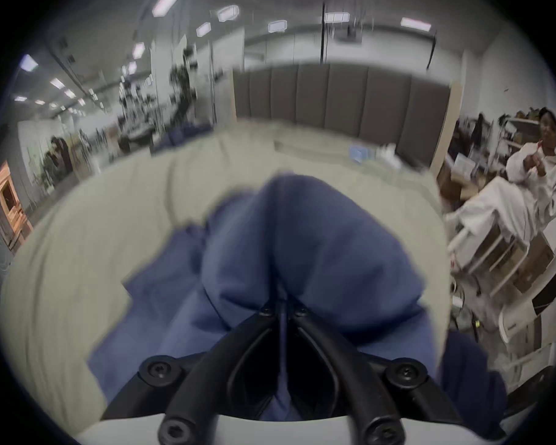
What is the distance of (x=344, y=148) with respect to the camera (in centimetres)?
46.3

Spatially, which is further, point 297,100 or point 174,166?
point 297,100

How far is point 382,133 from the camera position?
21.03 inches

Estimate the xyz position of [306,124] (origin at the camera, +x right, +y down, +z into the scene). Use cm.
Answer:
(12.9, -45.6, 71.7)

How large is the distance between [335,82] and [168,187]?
705 millimetres

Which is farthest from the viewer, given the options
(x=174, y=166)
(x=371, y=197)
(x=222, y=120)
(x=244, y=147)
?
(x=222, y=120)

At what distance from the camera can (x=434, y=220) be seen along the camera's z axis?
22.6 cm

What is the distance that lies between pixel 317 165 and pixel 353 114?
0.435 m

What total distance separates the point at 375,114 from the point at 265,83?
57.1 centimetres

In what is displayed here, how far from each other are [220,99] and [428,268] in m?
3.517

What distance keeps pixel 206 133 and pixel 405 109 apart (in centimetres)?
76.6

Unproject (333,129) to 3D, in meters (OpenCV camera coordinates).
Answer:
(0.235, -0.402, 0.652)

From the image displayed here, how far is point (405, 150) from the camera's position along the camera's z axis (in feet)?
1.671

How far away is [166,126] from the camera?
1854 mm

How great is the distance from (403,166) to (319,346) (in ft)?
1.747

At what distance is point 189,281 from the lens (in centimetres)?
14.0

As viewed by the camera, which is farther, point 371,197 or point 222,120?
point 222,120

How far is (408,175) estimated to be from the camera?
0.354 m

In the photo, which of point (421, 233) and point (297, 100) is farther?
point (297, 100)

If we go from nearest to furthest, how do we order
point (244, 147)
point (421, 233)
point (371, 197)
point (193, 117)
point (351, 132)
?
point (421, 233), point (371, 197), point (244, 147), point (351, 132), point (193, 117)

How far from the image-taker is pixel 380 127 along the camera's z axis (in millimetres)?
528

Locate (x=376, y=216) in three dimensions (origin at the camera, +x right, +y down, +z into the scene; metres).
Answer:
(0.142, -0.009, 0.225)

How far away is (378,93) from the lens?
45.4cm
